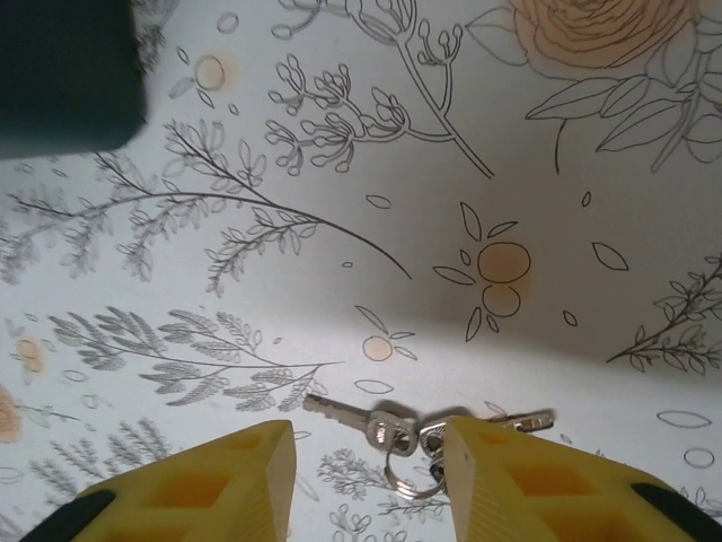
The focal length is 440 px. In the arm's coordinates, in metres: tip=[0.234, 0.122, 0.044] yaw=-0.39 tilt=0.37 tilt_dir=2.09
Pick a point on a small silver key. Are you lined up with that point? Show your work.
Small silver key: pixel (387, 431)
Where the gripper would land: (403, 369)
Gap right in the picture ≈ -0.004 m
Gap up in the picture ≈ -0.021 m
Picture right, in the arm's axes = (cos(yaw), sin(yaw)) = (cos(-0.39), sin(-0.39)) = (0.925, -0.380)
Picture up, in the arm's axes = (-sin(yaw), cos(yaw)) = (0.380, 0.925)
Move = gap right * picture right + gap up * picture up = -0.004 * (0.925, -0.380) + (-0.021) * (0.380, 0.925) = (-0.012, -0.018) m
New position = tip + move = (0.234, 0.122) + (-0.012, -0.018) = (0.222, 0.104) m
Distance to move = sqrt((-0.012)^2 + (-0.018)^2) = 0.022 m
Lined up (within 0.02 m)? 0.022 >= 0.02, so no
